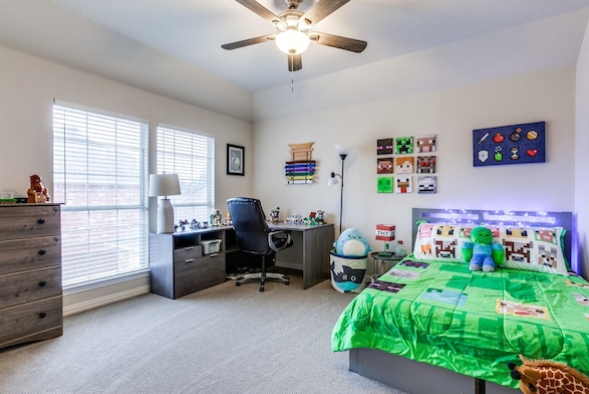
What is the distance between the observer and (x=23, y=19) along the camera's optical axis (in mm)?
2399

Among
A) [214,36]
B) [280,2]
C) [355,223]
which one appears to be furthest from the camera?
[355,223]

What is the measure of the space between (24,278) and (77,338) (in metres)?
0.62

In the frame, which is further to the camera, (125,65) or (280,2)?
(125,65)

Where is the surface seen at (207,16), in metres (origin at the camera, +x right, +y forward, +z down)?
(-0.73, 2.54, -1.51)

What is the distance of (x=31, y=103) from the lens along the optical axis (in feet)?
8.92

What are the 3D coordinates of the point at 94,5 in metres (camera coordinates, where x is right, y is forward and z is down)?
(-1.57, 2.41, -1.51)

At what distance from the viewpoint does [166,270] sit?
3.40m

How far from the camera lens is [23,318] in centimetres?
234

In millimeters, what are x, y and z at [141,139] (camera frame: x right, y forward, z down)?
(-1800, 3580, -682)

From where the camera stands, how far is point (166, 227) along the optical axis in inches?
137

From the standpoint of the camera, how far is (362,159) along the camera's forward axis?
407 cm

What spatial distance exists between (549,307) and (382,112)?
111 inches

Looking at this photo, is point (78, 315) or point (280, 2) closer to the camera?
point (280, 2)

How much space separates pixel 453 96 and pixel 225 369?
357cm

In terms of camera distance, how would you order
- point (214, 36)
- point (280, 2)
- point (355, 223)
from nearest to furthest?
1. point (280, 2)
2. point (214, 36)
3. point (355, 223)

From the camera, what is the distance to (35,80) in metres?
2.74

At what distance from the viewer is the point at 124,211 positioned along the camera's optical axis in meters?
3.43

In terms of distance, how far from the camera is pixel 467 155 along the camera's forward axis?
3.36 m

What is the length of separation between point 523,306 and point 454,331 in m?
0.53

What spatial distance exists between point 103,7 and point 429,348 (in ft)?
11.1

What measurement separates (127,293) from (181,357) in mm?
1585
